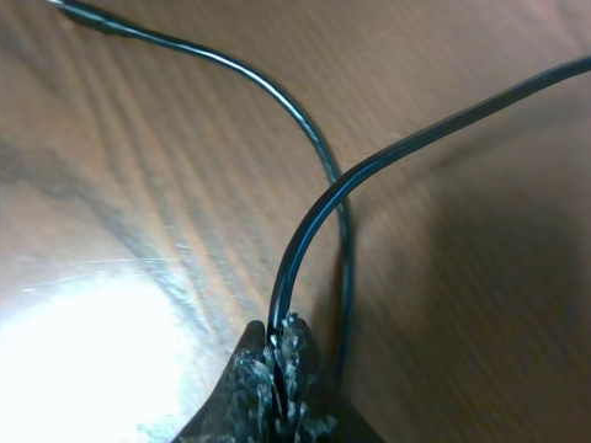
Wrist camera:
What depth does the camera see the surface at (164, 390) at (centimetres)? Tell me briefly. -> Maybe 12.9 centimeters.
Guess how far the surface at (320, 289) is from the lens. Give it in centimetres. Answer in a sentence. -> It's 14.0 centimeters away.
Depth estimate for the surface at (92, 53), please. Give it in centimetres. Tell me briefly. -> About 15.2 centimeters from the camera.
